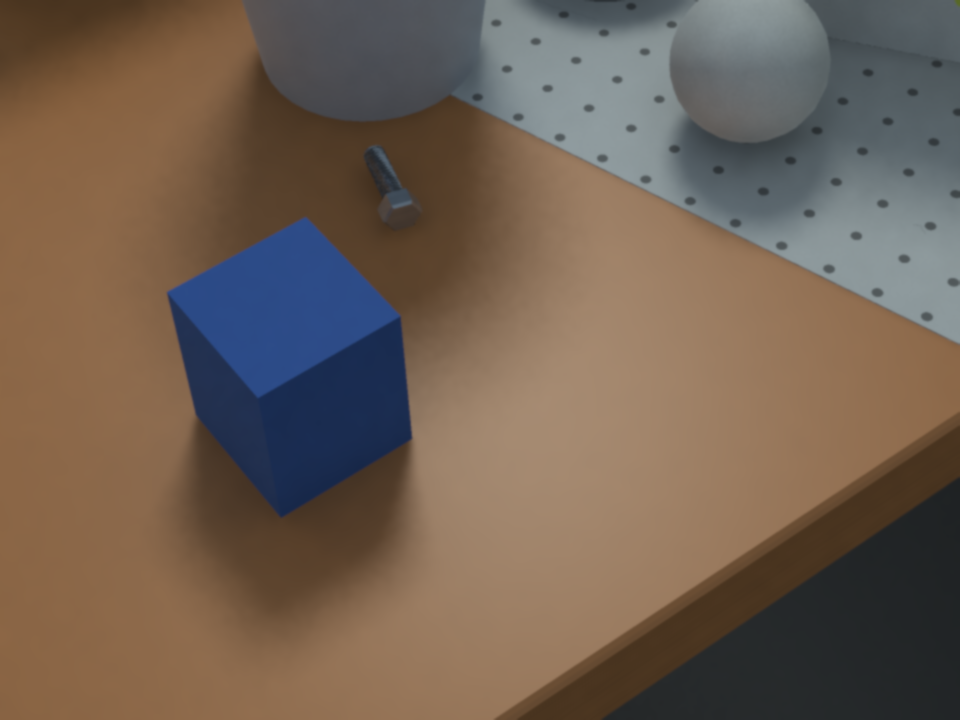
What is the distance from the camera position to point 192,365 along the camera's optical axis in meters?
0.442

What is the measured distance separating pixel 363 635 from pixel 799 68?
0.594 feet

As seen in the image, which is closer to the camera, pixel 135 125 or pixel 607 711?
pixel 607 711

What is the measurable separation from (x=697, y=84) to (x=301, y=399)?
0.465 feet

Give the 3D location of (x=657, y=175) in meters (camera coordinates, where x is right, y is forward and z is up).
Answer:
(0.046, 0.508, 0.048)

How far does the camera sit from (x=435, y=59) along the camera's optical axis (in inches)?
20.18

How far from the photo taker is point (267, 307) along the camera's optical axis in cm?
42.5

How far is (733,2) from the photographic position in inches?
19.25

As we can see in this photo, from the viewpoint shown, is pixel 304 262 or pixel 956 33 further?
pixel 956 33

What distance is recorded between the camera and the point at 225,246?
1.633 feet

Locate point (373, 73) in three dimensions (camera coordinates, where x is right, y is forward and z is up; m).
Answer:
(-0.028, 0.508, 0.075)

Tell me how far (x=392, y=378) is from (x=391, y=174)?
84mm

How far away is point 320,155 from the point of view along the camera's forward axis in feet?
1.698

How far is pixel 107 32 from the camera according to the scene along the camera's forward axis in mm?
551

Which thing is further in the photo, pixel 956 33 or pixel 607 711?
pixel 956 33

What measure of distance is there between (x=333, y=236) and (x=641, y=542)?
121mm

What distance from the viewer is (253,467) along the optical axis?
44.2cm
